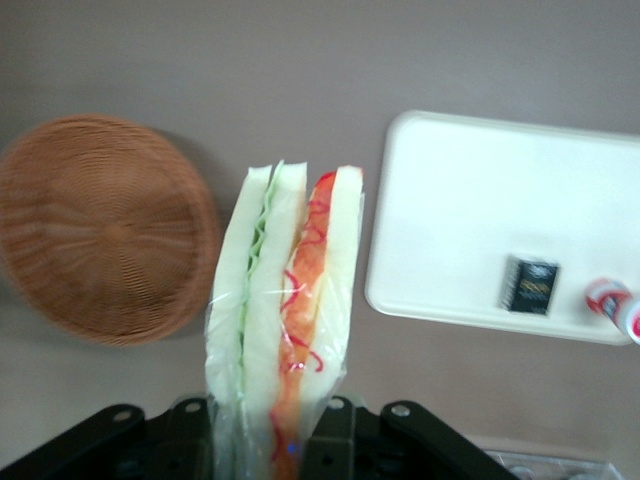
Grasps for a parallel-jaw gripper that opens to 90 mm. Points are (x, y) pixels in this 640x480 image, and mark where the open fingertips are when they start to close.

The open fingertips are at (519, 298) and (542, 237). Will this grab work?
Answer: No

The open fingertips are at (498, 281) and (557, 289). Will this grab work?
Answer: Yes

